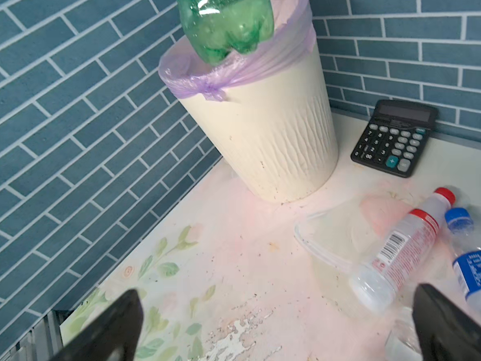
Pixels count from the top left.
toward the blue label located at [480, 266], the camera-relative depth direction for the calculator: closer
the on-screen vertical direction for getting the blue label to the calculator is up
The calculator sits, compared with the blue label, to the left in the photo.
